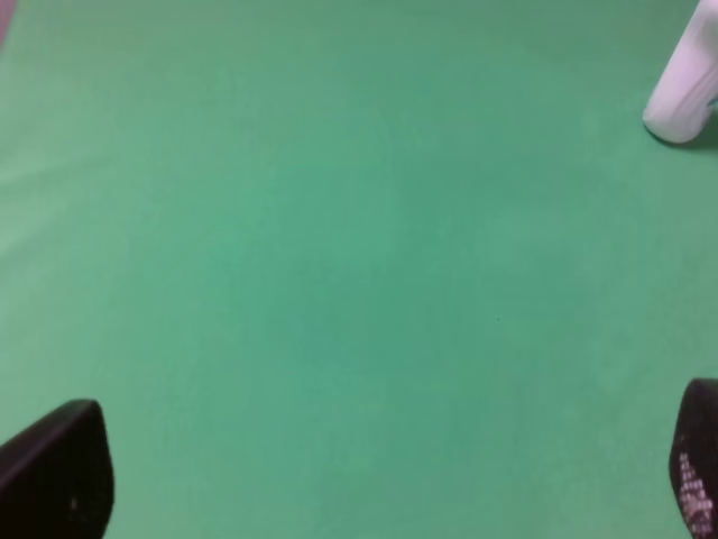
depth at the point at <333, 153>	46 cm
the point at <610, 485> compared to the point at <481, 32>, nearer	the point at <610, 485>
depth reading for the point at <246, 386>	37 cm
